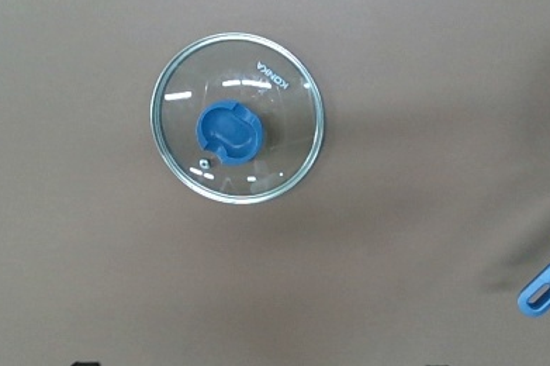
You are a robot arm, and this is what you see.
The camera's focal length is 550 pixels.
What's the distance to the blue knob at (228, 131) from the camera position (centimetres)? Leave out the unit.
50.2
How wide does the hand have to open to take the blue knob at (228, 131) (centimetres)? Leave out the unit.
6.2
